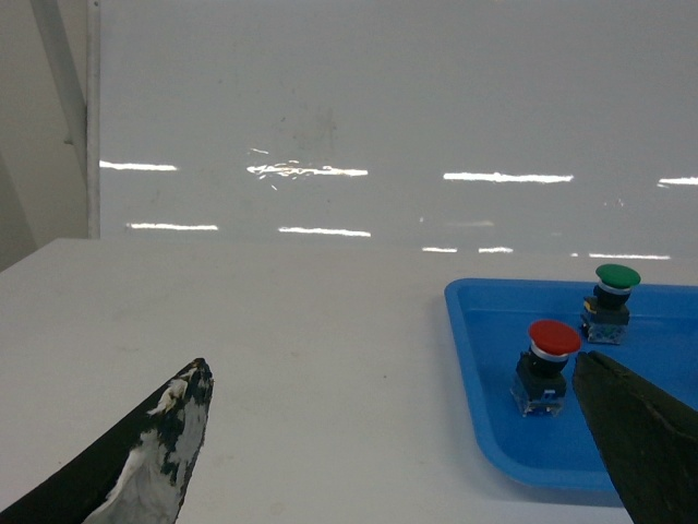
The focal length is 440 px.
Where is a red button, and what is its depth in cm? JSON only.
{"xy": [553, 337], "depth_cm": 33.2}
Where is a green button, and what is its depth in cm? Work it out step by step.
Location: (622, 277)
Edges: (599, 276), (639, 276)
Apparent size = 639 − 599 = 40 px
True size ≈ 3.8 cm
Depth = focal length × true size / apparent size = 440 × 3.8 / 40 = 41.8 cm
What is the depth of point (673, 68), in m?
0.607
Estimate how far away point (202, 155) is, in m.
0.660
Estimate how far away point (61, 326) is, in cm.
47.5
